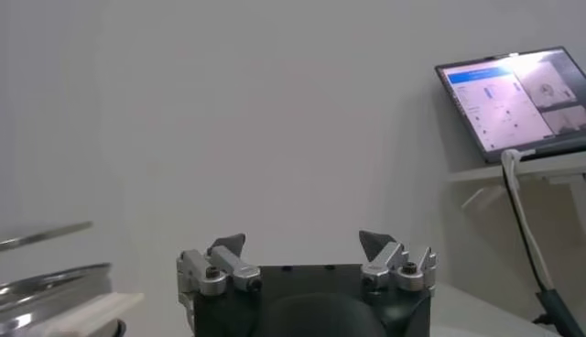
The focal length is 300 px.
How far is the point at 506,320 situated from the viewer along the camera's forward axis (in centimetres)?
42.1

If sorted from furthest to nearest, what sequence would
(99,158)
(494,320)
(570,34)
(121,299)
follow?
(570,34) → (99,158) → (494,320) → (121,299)

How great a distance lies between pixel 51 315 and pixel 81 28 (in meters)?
0.593

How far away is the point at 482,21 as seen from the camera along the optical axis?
70.7cm

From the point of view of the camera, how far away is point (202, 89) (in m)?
0.620

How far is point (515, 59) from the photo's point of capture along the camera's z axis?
0.659 metres

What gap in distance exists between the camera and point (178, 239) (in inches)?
23.66

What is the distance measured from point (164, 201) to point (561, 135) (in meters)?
0.799

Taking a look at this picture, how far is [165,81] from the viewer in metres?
0.614

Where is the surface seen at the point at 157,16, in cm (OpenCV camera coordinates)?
(-28.7, -31.8, 61.9)

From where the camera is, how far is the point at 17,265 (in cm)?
56.7

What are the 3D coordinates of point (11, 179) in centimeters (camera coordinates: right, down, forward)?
(-54.3, 1.5, 57.4)

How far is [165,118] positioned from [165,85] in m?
0.067

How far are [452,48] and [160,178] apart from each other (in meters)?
0.703

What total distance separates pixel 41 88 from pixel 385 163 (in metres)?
0.705

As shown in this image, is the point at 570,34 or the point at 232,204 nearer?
the point at 232,204

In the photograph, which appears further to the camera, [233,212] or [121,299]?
[233,212]

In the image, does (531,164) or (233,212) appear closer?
(531,164)

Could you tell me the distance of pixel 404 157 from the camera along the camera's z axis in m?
0.652

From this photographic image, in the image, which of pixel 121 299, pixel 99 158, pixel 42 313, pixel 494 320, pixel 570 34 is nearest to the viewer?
pixel 42 313

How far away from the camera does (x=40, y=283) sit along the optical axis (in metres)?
0.383

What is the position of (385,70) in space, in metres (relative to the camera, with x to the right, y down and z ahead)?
(0.194, -0.221, 0.664)

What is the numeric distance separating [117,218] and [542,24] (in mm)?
1056
